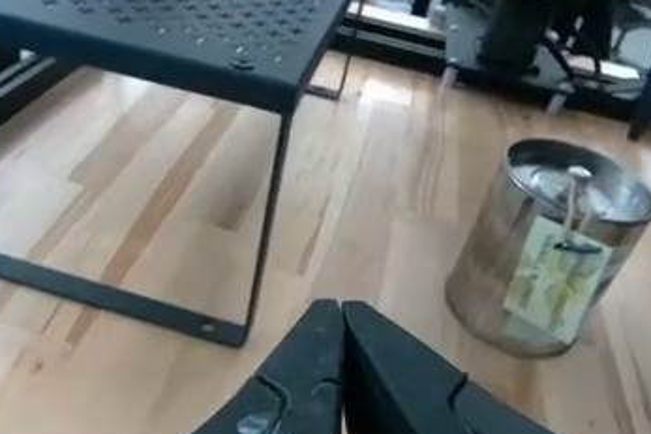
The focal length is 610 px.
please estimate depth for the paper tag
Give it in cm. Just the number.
28.6
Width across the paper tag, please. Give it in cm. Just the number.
4.0
